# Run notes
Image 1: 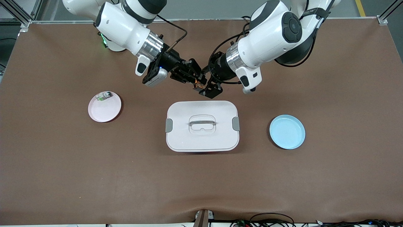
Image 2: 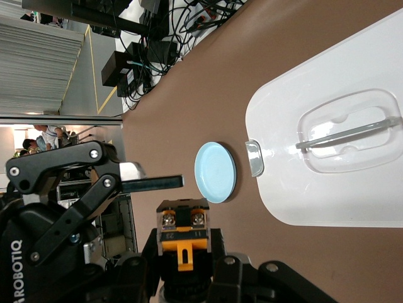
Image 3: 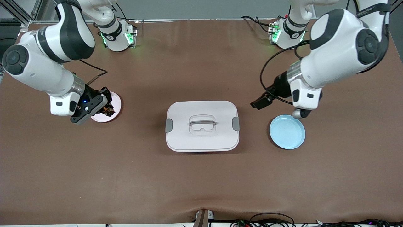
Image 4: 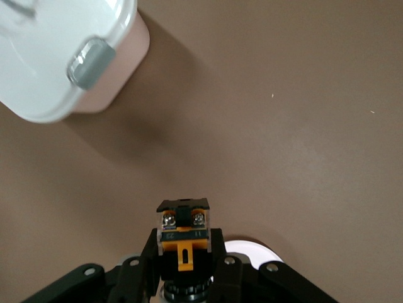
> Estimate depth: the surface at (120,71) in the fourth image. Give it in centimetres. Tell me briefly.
I'd say 39.5 cm.
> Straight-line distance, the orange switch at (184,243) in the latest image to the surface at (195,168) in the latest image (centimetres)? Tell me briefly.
32.4 cm
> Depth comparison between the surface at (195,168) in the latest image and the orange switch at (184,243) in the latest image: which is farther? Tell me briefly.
The surface at (195,168) in the latest image is further away.
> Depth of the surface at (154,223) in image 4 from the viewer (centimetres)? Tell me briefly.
Approximately 46.8 cm.
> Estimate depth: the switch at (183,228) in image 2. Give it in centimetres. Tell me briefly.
It's about 12.6 cm away.
